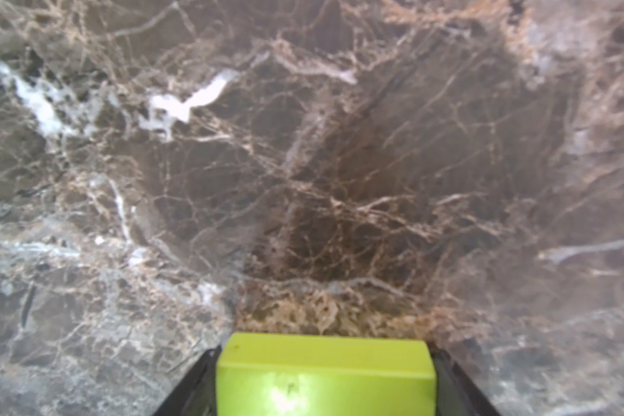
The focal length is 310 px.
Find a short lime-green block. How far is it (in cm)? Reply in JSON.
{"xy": [322, 401], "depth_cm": 8.1}
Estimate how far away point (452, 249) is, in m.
0.092
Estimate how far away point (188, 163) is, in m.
0.096
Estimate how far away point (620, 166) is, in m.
0.084
